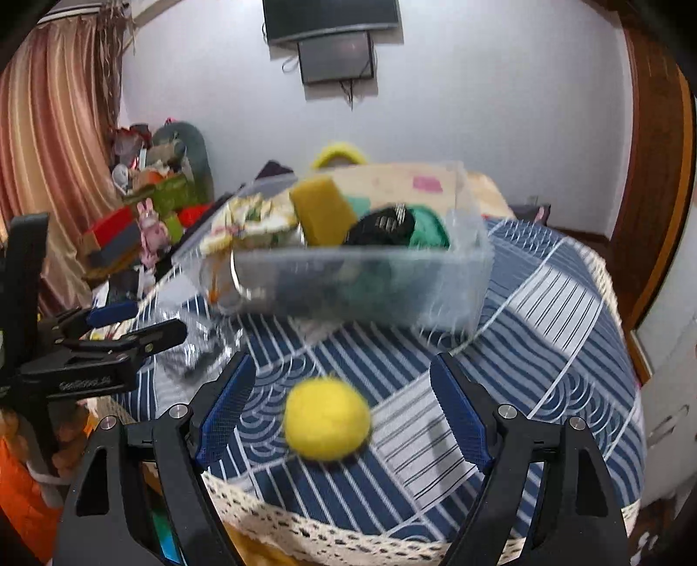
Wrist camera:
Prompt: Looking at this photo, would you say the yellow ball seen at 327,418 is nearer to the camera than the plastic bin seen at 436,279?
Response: yes

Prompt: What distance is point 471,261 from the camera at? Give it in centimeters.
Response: around 13.3cm

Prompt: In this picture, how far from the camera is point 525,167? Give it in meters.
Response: around 1.277m

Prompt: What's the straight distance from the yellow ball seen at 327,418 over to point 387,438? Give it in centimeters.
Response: around 4.5cm

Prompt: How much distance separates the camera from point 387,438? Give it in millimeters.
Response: around 139mm

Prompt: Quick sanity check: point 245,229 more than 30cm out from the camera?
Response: no

